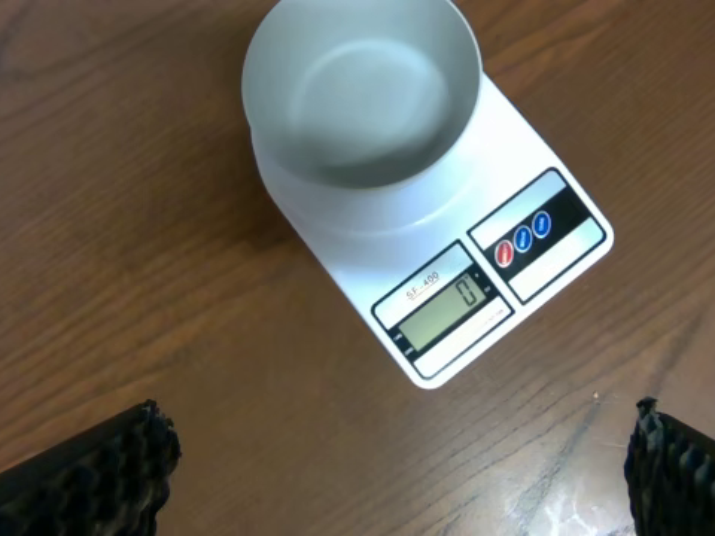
- Would you say the pale bowl at (x=358, y=109) or the spot at (x=677, y=456) is farther from the camera? Reply in plain English.
- I'd go with the pale bowl at (x=358, y=109).
- How far from the camera would you say the white scale at (x=522, y=276) is? Reply in plain English.
- I'd estimate 28 cm.
- How far back from the lens is the spot at (x=262, y=186)? Reply in plain English.
- Roughly 33 cm.
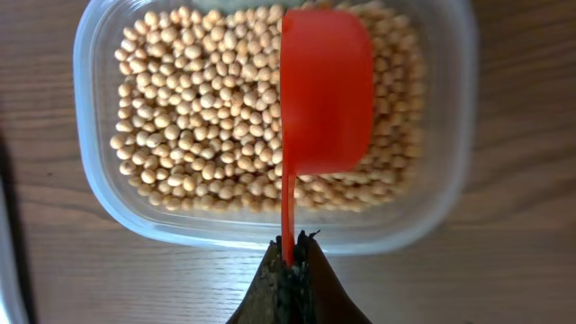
- Would you say the scoop at (x=324, y=90) or the spot at (x=573, y=121) is farther from the camera? Reply in plain English.
- I'd go with the spot at (x=573, y=121).
- How far from the camera would you say the spot at (x=29, y=194) is? Reply in plain English.
- I'd estimate 22 cm.
- How far back from the lens is the spot at (x=397, y=166)? Reply in plain English.
- Roughly 13 cm.
